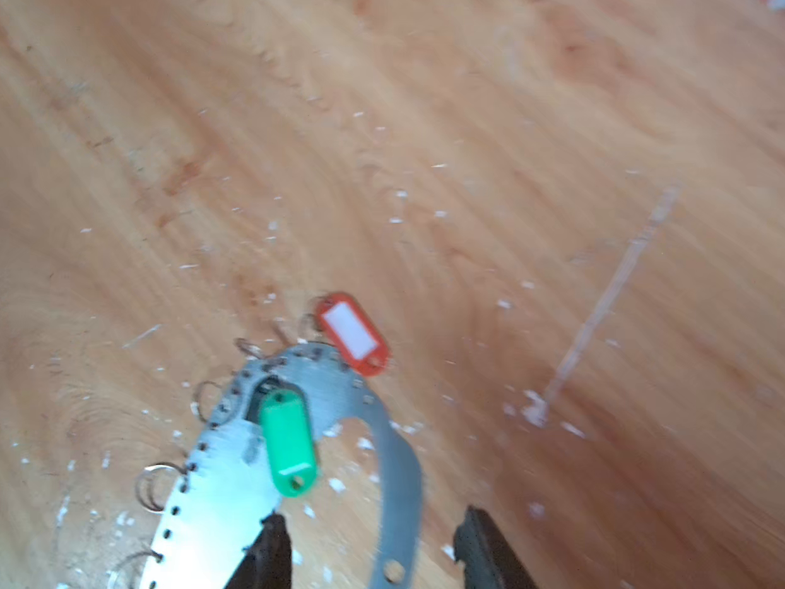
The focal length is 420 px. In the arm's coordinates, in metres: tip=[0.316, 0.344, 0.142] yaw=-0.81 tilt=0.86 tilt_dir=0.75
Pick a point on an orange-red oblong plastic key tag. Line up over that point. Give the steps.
Orange-red oblong plastic key tag: pixel (340, 315)
Spot straight below the gripper: (377, 509)
Offset right in the image ≈ -0.022 m
Offset up in the image ≈ 0.093 m
Image right, in the arm's axes = (cos(yaw), sin(yaw)) = (cos(-0.81), sin(-0.81)) = (0.689, -0.724)
Image up, in the arm's axes = (-sin(yaw), cos(yaw)) = (0.724, 0.689)
Move = offset right · image right + offset up · image up = -0.022 · (0.689, -0.724) + 0.093 · (0.724, 0.689) = (0.052, 0.080) m
Goal = tip + move = (0.316, 0.344) + (0.052, 0.080) = (0.368, 0.424) m
Distance to move = √(0.052² + 0.080²) = 0.095 m
Lined up already (within 0.02 m)? 0.095 ≥ 0.02, so no
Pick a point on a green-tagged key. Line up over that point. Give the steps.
Green-tagged key: pixel (281, 410)
Spot straight below the gripper: (377, 509)
Offset right in the image ≈ -0.049 m
Offset up in the image ≈ 0.043 m
Image right, in the arm's axes = (cos(yaw), sin(yaw)) = (cos(-0.81), sin(-0.81)) = (0.689, -0.724)
Image up, in the arm's axes = (-sin(yaw), cos(yaw)) = (0.724, 0.689)
Move = offset right · image right + offset up · image up = -0.049 · (0.689, -0.724) + 0.043 · (0.724, 0.689) = (-0.003, 0.065) m
Goal = tip + move = (0.316, 0.344) + (-0.003, 0.065) = (0.313, 0.409) m
Distance to move = √((-0.003)² + 0.065²) = 0.065 m
Lined up already (within 0.02 m)? 0.065 ≥ 0.02, so no
